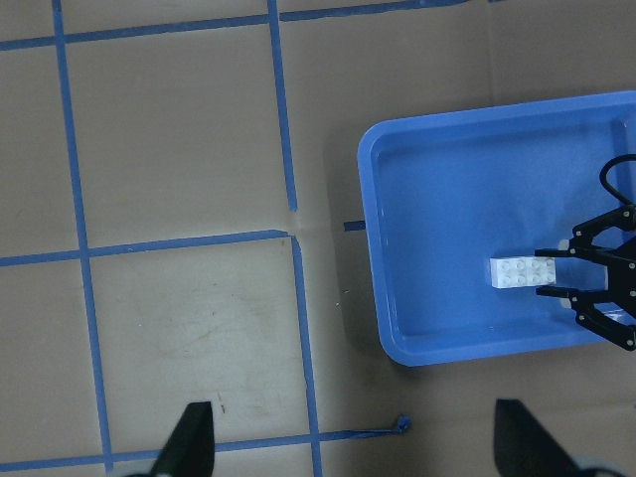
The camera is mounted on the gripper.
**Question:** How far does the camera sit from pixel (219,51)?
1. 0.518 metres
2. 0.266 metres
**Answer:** 1

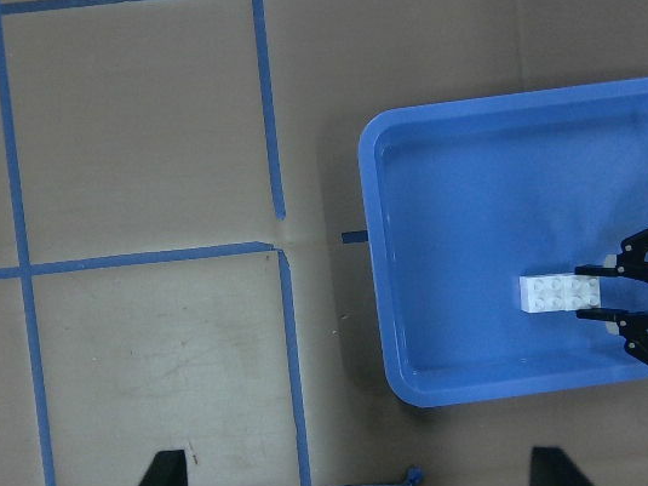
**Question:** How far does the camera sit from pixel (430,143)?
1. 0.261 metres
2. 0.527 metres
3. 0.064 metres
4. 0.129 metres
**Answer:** 2

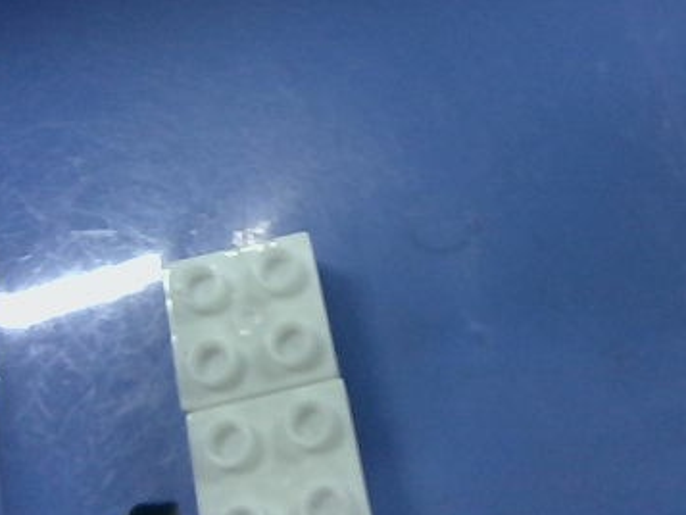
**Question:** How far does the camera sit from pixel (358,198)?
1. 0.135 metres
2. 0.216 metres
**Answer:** 2

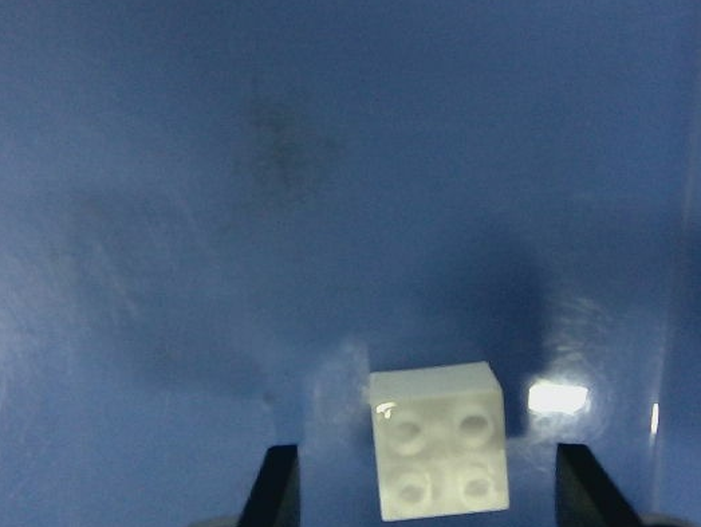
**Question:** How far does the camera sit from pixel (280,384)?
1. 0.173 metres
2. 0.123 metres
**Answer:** 1

